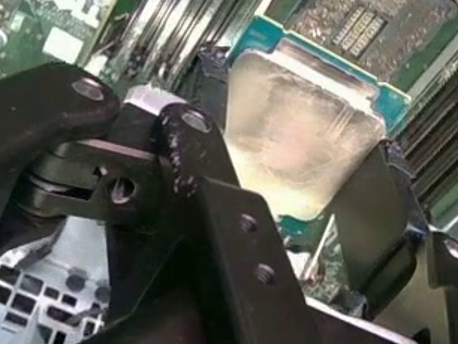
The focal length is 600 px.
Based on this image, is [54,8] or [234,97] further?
[54,8]

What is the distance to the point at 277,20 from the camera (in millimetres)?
223

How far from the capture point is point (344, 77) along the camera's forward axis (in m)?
0.141

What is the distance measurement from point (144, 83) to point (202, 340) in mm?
172

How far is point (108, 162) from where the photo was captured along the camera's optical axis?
103 millimetres

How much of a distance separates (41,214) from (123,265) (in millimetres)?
17

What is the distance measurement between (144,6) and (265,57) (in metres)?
0.101

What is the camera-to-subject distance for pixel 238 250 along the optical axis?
0.080 m

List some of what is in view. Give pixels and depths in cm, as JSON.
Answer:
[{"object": "cpu", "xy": [295, 129], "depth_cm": 14.7}]

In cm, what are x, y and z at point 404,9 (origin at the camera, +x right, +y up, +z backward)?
(6.5, 6.0, -21.7)

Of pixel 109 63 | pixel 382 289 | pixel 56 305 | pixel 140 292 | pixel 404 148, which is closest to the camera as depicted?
pixel 140 292

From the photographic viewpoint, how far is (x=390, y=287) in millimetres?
121

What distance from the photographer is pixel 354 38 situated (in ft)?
0.733

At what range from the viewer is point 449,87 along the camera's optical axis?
23.7 cm

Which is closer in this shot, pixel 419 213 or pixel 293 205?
pixel 419 213

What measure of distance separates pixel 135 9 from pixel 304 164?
106 millimetres

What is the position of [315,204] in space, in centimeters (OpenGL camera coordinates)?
(2.3, -0.9, -16.0)

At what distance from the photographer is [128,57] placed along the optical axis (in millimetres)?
232
